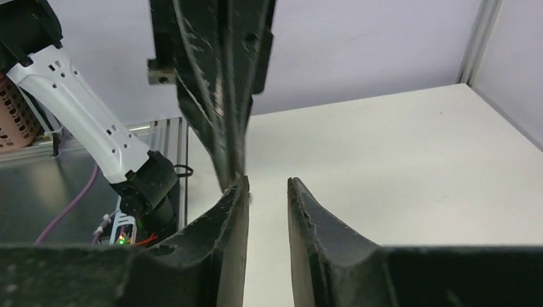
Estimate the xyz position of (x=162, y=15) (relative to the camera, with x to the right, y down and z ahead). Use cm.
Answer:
(-6.0, -7.6, 18.8)

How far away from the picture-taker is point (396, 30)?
0.790 meters

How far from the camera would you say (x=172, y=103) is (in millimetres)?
826

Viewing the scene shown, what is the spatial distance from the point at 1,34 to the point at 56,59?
2.33 inches

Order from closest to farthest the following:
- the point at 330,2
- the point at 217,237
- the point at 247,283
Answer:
the point at 217,237, the point at 247,283, the point at 330,2

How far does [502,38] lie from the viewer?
2.506 ft

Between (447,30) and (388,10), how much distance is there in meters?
0.173

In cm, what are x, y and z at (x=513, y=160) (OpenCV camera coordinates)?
(47.1, 1.4, 67.0)

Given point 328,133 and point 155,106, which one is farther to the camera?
point 155,106

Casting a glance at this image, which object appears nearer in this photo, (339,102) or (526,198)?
(526,198)

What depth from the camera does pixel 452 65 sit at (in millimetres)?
881

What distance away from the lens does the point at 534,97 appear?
71.0cm

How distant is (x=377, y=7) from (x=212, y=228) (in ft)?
2.545

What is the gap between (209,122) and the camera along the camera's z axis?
20.5 cm

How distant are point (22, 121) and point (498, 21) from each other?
1087mm

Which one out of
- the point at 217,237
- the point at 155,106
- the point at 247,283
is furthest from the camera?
the point at 155,106

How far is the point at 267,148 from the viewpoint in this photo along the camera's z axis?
74.2 centimetres

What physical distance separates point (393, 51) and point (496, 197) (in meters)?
0.403

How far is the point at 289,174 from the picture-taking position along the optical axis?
68.3 cm

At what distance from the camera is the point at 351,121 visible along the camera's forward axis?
31.22 inches

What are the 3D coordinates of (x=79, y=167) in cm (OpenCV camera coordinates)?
(-41.1, 3.1, 73.9)

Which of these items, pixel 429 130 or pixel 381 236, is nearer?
pixel 381 236

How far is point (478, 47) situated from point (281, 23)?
1.601ft
